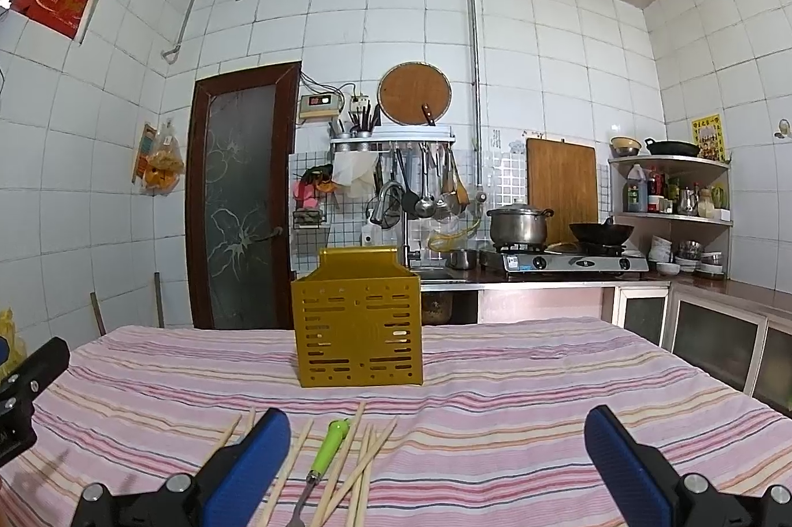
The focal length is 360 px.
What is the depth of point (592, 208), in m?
1.821
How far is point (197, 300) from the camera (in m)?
1.674
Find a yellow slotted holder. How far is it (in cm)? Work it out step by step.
Location: (358, 306)
Edge pixels: (293, 318), (420, 314)
Size in pixels = √((420 - 293)² + (318 - 314)²) = 127 px
Real size ≈ 15.1 cm
Distance = focal length × real size / size in pixels = 360 × 15.1 / 127 = 42.8 cm
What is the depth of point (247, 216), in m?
1.635
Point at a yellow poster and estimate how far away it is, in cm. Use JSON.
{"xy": [709, 129], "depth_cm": 144.5}
